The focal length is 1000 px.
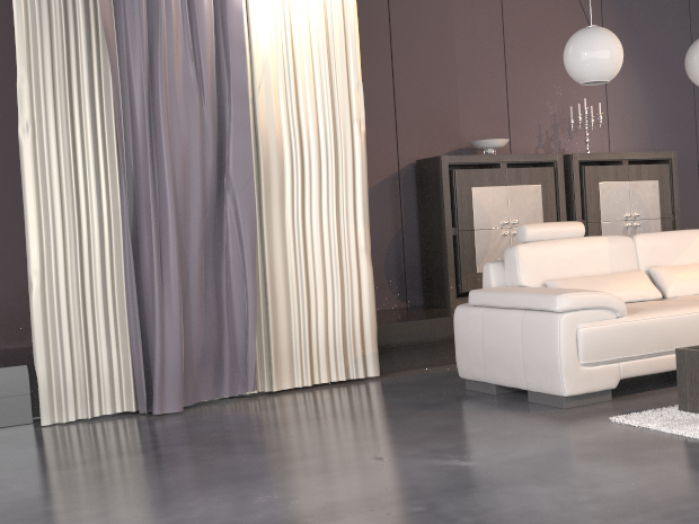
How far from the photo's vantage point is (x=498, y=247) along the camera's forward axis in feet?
23.5

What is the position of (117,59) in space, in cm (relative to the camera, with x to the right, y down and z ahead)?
(-116, -102, 513)

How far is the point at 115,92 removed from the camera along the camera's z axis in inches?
201

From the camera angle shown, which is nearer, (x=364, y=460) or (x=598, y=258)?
(x=364, y=460)

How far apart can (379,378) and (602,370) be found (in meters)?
1.70

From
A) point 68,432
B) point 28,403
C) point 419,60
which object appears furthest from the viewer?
point 419,60

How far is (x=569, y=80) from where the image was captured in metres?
7.95

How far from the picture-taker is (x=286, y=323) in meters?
5.65

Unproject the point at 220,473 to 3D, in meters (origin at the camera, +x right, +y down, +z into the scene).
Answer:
(-0.47, 0.79, 3.76)

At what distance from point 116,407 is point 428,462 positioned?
2.18 m

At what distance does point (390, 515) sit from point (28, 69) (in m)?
3.18

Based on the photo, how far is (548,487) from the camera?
10.5 ft

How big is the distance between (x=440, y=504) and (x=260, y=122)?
301 centimetres

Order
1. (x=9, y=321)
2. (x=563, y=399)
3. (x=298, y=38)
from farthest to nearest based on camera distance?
1. (x=9, y=321)
2. (x=298, y=38)
3. (x=563, y=399)

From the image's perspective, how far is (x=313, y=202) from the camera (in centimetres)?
574

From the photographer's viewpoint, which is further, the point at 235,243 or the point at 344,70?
the point at 344,70

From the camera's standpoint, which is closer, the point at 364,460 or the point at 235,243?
the point at 364,460

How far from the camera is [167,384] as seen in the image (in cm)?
518

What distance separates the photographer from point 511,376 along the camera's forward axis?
15.8 ft

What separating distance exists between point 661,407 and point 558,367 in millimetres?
486

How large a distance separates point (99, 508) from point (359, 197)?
2878 mm

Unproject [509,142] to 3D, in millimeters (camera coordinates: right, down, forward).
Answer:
(1242, -932, 7697)

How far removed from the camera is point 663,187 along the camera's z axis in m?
7.85
